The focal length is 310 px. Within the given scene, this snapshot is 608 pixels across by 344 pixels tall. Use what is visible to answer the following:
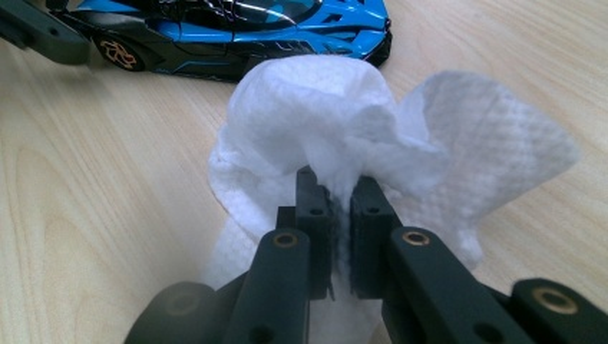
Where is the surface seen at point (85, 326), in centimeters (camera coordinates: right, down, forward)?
(-7.3, 5.2, 10.4)

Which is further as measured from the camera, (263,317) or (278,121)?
(278,121)

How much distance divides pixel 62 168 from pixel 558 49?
0.23 m

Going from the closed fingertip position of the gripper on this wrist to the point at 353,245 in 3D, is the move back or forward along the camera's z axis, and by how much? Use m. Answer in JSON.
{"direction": "back", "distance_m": 0.036}

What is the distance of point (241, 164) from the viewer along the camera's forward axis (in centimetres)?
10.7

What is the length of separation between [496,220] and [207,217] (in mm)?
99

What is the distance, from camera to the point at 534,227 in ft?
0.35

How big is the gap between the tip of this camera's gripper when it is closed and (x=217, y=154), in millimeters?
43

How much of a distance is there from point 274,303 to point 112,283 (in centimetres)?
8.8

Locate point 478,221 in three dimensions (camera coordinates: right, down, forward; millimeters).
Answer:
(52, 15, 92)

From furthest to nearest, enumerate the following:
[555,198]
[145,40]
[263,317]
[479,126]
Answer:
[145,40] → [555,198] → [479,126] → [263,317]

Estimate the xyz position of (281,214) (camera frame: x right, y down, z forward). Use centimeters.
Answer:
(-0.6, 1.1, 8.2)

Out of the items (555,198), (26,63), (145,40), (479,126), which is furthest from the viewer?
(26,63)

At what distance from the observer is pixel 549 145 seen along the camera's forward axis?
3.24 inches

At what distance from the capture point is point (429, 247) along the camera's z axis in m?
0.07

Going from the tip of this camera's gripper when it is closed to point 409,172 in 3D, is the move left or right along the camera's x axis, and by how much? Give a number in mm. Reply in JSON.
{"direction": "right", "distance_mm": 23}

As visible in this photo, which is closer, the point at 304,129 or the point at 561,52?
the point at 304,129

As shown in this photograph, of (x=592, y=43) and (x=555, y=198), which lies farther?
(x=592, y=43)

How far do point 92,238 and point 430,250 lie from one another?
12.0 centimetres

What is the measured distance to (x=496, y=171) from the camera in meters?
0.09

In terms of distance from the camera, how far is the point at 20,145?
5.58 inches

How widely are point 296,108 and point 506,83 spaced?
0.344 ft

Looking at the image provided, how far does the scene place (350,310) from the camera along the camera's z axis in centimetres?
8.4

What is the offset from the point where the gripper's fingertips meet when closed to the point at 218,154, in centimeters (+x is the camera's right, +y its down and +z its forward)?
(-4.0, -1.3, 0.2)

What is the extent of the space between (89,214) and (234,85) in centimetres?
8.2

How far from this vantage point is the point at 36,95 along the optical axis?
15.6 centimetres

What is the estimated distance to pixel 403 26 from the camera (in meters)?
0.16
